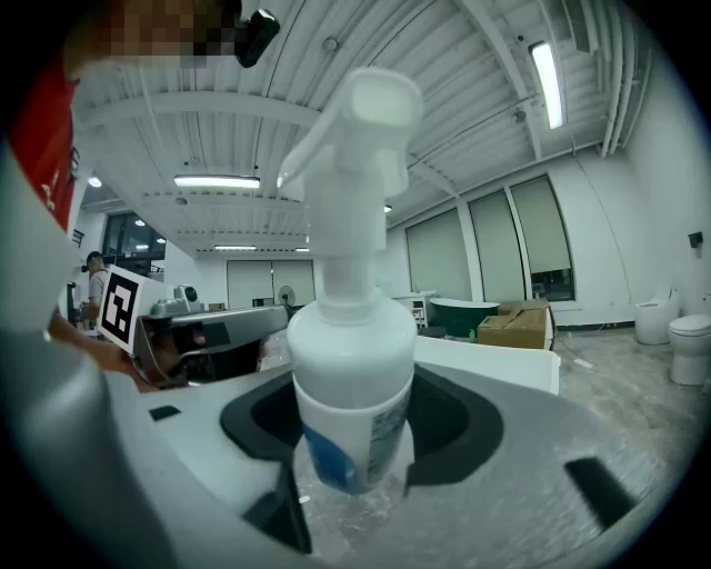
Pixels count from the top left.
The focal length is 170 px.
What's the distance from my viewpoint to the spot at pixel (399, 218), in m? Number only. 4.20
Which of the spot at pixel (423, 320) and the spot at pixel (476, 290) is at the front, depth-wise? spot at pixel (476, 290)
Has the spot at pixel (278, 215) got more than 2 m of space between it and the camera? yes
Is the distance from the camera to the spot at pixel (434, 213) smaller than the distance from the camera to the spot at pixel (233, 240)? yes
